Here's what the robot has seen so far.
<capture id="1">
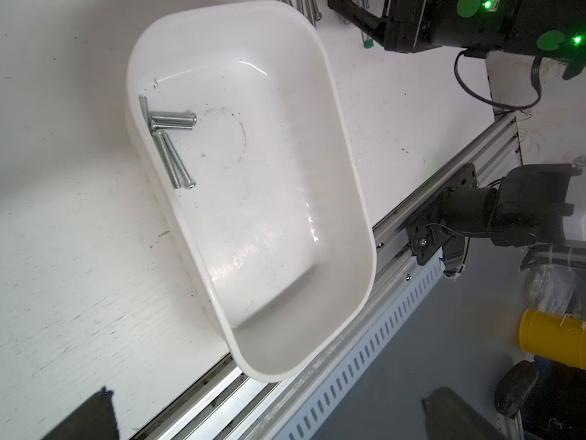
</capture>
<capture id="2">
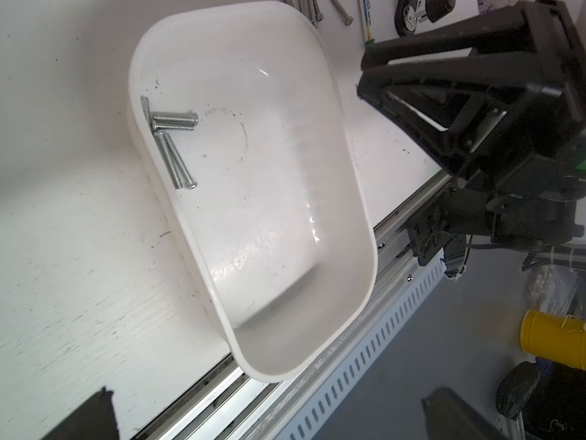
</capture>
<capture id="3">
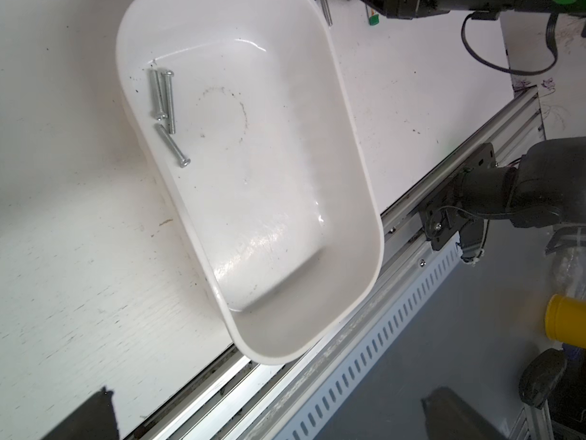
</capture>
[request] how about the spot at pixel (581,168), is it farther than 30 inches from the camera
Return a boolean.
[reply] false
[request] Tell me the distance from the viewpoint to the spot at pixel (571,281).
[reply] approximately 30.2 inches
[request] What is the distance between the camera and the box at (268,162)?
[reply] approximately 11.5 inches
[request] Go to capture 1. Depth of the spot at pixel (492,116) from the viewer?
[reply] approximately 23.7 inches
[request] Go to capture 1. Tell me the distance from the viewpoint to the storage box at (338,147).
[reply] approximately 11.2 inches
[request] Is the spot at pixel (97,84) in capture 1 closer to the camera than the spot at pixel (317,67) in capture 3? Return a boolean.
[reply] true
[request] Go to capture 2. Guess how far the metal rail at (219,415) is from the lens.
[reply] approximately 11.0 inches
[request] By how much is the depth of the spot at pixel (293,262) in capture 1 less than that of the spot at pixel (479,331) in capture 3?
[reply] 8.6 inches
